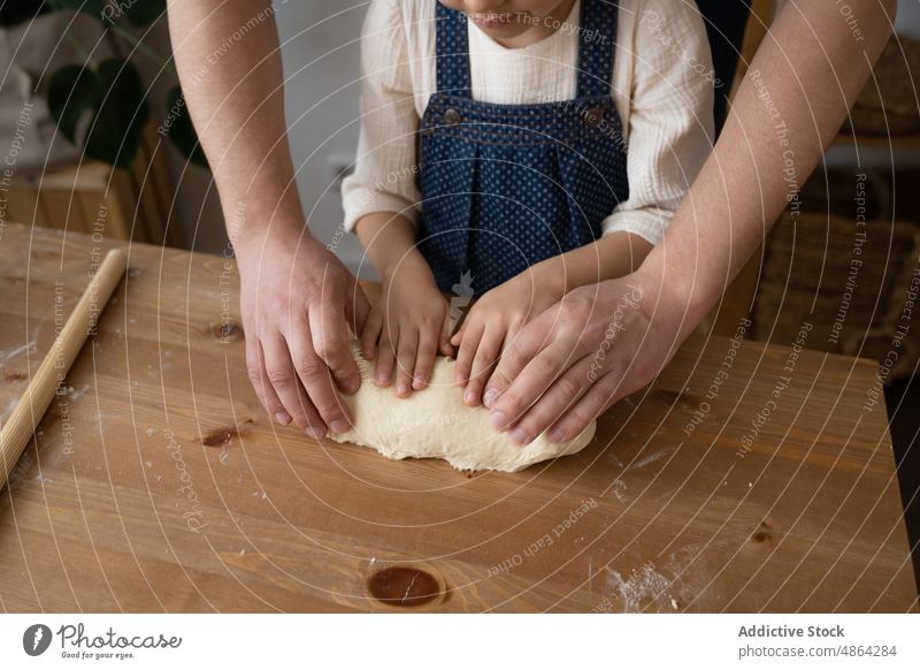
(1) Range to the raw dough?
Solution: I'd estimate 39.5 inches.
